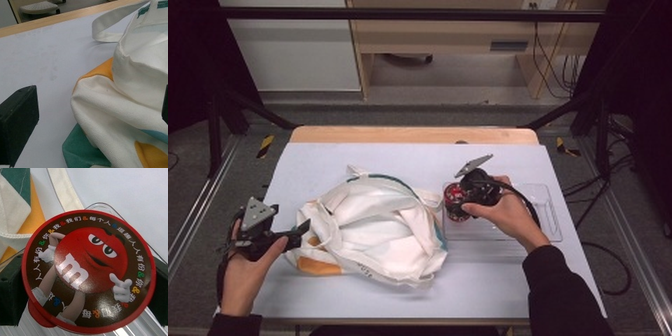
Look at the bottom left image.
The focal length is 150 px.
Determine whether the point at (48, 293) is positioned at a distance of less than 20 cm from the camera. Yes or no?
yes
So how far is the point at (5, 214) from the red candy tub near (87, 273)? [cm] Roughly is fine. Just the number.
8
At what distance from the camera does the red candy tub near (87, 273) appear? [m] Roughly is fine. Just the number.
0.07
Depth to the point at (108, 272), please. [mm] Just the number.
76
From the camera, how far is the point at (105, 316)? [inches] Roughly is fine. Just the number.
3
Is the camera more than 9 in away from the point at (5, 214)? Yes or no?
no
